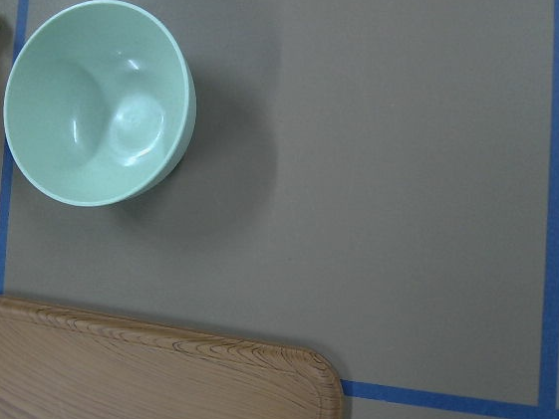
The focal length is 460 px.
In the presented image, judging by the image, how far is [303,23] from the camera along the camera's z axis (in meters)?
0.326

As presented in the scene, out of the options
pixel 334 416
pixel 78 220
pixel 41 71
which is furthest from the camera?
pixel 78 220

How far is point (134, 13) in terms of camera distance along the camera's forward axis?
29.3 cm

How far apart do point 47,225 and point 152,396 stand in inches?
6.12

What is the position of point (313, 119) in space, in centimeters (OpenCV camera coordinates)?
(2.3, -6.2, 32.0)

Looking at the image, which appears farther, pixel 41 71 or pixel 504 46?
pixel 41 71

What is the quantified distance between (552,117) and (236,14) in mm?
223

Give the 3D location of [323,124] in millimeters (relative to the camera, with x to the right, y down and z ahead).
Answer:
(30, -58, 319)

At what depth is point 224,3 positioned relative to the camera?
339mm

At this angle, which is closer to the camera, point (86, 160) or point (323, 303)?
point (323, 303)

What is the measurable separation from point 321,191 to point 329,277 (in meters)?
0.058

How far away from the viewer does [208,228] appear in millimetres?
332

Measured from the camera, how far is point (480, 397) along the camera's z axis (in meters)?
0.289

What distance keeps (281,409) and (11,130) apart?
0.258 m

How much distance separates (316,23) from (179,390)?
27.1 cm

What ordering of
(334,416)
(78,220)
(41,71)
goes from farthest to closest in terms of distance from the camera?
(78,220) → (41,71) → (334,416)

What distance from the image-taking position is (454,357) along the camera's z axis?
0.963 ft

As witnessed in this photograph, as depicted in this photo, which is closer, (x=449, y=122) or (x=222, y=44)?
(x=449, y=122)

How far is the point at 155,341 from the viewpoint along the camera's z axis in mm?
323

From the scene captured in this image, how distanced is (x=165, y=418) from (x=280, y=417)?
81 mm

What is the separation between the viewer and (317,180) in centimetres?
31.8

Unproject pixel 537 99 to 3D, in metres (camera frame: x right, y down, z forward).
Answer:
(0.161, -0.069, 0.292)

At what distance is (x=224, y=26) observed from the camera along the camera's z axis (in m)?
0.338
